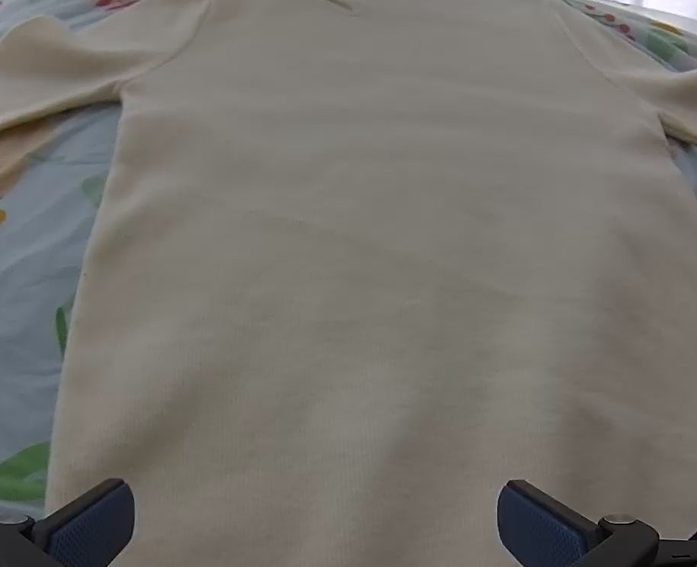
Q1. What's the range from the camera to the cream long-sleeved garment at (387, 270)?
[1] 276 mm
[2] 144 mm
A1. 1

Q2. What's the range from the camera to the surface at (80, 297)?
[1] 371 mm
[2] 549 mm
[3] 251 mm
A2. 3

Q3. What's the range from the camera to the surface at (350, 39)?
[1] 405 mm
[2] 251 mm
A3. 1

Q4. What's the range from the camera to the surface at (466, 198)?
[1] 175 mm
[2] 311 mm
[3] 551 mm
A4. 2

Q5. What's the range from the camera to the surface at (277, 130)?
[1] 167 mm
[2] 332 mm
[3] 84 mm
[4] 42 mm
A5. 2

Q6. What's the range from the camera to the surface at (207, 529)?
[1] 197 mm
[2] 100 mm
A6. 1

